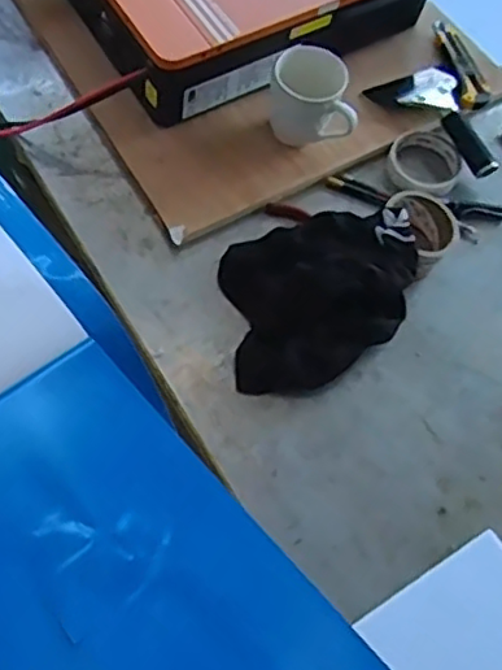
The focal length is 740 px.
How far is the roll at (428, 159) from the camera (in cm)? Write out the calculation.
Edges: (385, 163), (462, 163)
True span ≈ 9.5 cm
Apparent span = 462 - 385 = 77 px
Depth = focal length * true span / apparent span = 740 * 9.5 / 77 = 91.3 cm
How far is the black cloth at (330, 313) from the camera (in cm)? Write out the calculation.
Edges: (217, 275), (417, 275)
True span ≈ 21.2 cm
Apparent span = 417 - 217 = 200 px
Depth = focal length * true span / apparent span = 740 * 21.2 / 200 = 78.4 cm
